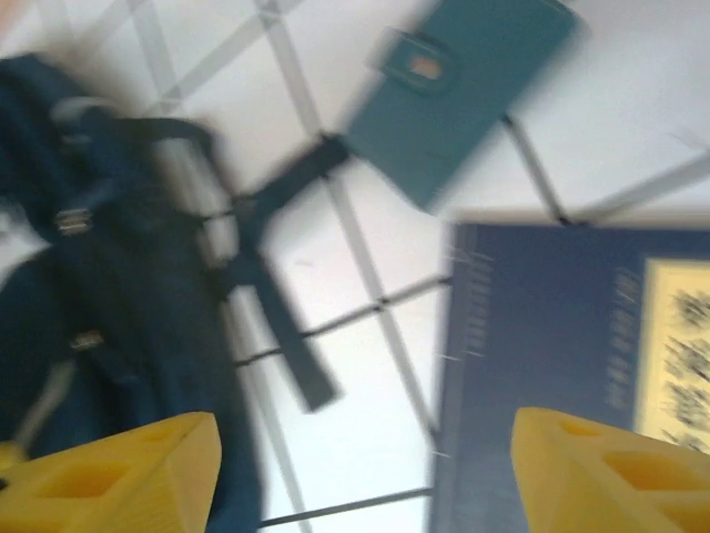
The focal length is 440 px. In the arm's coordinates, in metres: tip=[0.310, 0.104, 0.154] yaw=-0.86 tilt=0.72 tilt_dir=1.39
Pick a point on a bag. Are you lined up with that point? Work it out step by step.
Bag: pixel (114, 343)
Where the gripper would land, going straight down: (496, 359)
Gap right in the picture ≈ -0.192 m
Gap up in the picture ≈ 0.008 m
Picture right, in the arm's axes = (cos(yaw), sin(yaw)) = (cos(-0.86), sin(-0.86)) = (0.652, -0.758)
Picture up, in the arm's axes = (-sin(yaw), cos(yaw)) = (0.758, 0.652)
Move = gap right * picture right + gap up * picture up = -0.192 * (0.652, -0.758) + 0.008 * (0.758, 0.652) = (-0.119, 0.151) m
New position = tip + move = (0.310, 0.104) + (-0.119, 0.151) = (0.191, 0.255) m
Length of the move = sqrt((-0.119)^2 + 0.151^2) = 0.192 m
Lined up (within 0.02 m)? 0.192 >= 0.02, so no
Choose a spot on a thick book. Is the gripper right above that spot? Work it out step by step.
Thick book: pixel (578, 321)
Where the gripper would land, going straight down: (496, 359)
Gap right in the picture ≈ 0.036 m
Gap up in the picture ≈ 0.018 m
Picture right, in the arm's axes = (cos(yaw), sin(yaw)) = (cos(-0.86), sin(-0.86)) = (0.652, -0.758)
Picture up, in the arm's axes = (-sin(yaw), cos(yaw)) = (0.758, 0.652)
Move = gap right * picture right + gap up * picture up = 0.036 * (0.652, -0.758) + 0.018 * (0.758, 0.652) = (0.037, -0.016) m
New position = tip + move = (0.310, 0.104) + (0.037, -0.016) = (0.347, 0.088) m
Length of the move = sqrt(0.037^2 + (-0.016)^2) = 0.040 m
Lined up (within 0.02 m)? 0.040 >= 0.02, so no
